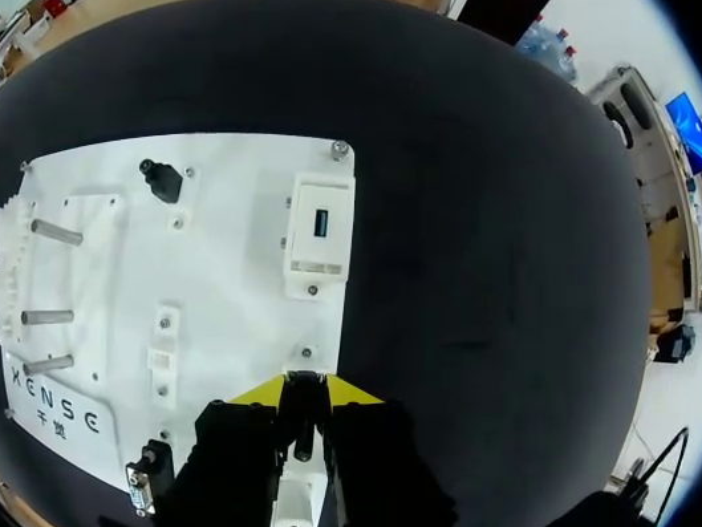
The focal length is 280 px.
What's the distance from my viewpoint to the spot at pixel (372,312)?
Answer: 14.9 centimeters
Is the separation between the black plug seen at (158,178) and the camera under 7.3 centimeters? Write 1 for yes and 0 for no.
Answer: 0
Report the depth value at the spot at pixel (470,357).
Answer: 15.6 centimeters
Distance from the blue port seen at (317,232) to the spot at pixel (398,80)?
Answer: 14.0 centimeters
